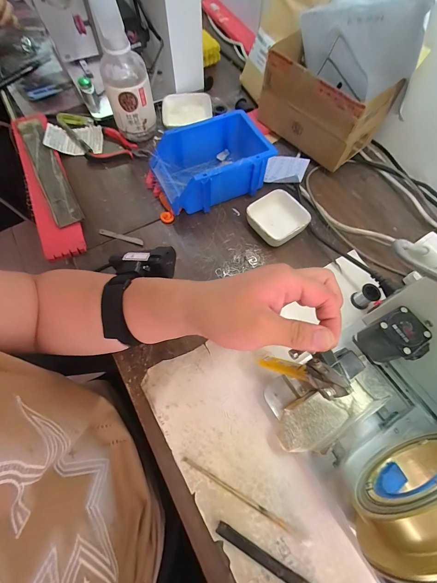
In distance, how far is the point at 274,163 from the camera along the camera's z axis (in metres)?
0.531

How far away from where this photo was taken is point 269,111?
1.729 ft

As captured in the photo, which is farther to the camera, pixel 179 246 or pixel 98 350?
pixel 179 246

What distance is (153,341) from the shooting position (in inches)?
11.89

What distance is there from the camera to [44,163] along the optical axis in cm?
50.4

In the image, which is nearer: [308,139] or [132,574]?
[132,574]

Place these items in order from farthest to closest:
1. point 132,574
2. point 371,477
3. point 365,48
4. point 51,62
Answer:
point 51,62 → point 365,48 → point 132,574 → point 371,477

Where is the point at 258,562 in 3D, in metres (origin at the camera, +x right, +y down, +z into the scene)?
(0.042, 0.284, 0.290)

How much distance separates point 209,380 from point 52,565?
214 mm

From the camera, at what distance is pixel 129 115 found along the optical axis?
0.511 m

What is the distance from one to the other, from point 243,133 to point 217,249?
0.231 m

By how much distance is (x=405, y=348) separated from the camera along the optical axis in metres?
0.278

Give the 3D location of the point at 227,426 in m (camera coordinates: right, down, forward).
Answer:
(0.011, 0.168, 0.346)

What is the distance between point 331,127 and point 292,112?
0.077m

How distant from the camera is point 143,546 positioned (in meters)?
0.334

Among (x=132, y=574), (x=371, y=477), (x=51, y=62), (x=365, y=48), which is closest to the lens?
(x=371, y=477)

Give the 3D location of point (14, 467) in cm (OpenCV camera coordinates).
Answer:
(-15.4, 13.3, 20.9)

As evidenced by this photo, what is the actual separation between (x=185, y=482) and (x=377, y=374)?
255 millimetres

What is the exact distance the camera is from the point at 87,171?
53.3cm

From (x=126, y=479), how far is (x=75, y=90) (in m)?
0.810

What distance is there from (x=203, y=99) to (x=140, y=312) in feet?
1.789

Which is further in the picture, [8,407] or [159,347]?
[159,347]

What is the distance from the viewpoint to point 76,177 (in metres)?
0.522
